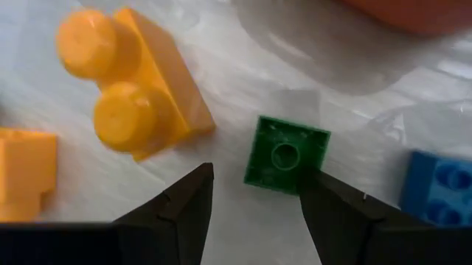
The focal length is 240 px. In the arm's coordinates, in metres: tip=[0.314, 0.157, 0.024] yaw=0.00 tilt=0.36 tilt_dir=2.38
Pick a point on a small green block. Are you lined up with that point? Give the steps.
Small green block: pixel (290, 143)
Where the gripper would land: (263, 169)
Error right in the image ~ 0.013 m
Error up in the image ~ 0.013 m
Image right, in the arm's axes = (cos(yaw), sin(yaw)) = (cos(0.00), sin(0.00)) = (1.000, 0.000)
Image up, in the arm's axes = (-sin(yaw), cos(yaw)) = (0.000, 1.000)
Move = error right * image right + error up * image up = 0.013 * (1.000, 0.000) + 0.013 * (0.000, 1.000) = (0.013, 0.013) m
Target = tip + move = (0.314, 0.157) + (0.013, 0.013) = (0.327, 0.170) m
Distance to move = sqrt(0.013**2 + 0.013**2) = 0.018 m
Lined up (within 0.02 m)? 0.018 < 0.02, so yes
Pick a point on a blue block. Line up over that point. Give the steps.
Blue block: pixel (436, 193)
Where the gripper would land: (263, 169)
Error right in the image ~ 0.078 m
Error up in the image ~ -0.009 m
Image right, in the arm's axes = (cos(yaw), sin(yaw)) = (cos(0.00), sin(0.00)) = (1.000, 0.000)
Image up, in the arm's axes = (-sin(yaw), cos(yaw)) = (0.000, 1.000)
Move = error right * image right + error up * image up = 0.078 * (1.000, 0.000) + (-0.009) * (0.000, 1.000) = (0.078, -0.009) m
Target = tip + move = (0.314, 0.157) + (0.078, -0.009) = (0.392, 0.148) m
Distance to move = sqrt(0.078**2 + (-0.009)**2) = 0.079 m
Already lined up (within 0.02 m)? 0.079 >= 0.02, so no
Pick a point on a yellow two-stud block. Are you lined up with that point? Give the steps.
Yellow two-stud block: pixel (26, 146)
Where the gripper would land: (263, 169)
Error right in the image ~ -0.143 m
Error up in the image ~ 0.006 m
Image right, in the arm's axes = (cos(yaw), sin(yaw)) = (cos(0.00), sin(0.00)) = (1.000, 0.000)
Image up, in the arm's axes = (-sin(yaw), cos(yaw)) = (0.000, 1.000)
Move = error right * image right + error up * image up = -0.143 * (1.000, 0.000) + 0.006 * (0.000, 1.000) = (-0.143, 0.006) m
Target = tip + move = (0.314, 0.157) + (-0.143, 0.006) = (0.171, 0.163) m
Distance to move = sqrt((-0.143)**2 + 0.006**2) = 0.143 m
Lined up (within 0.02 m)? 0.143 >= 0.02, so no
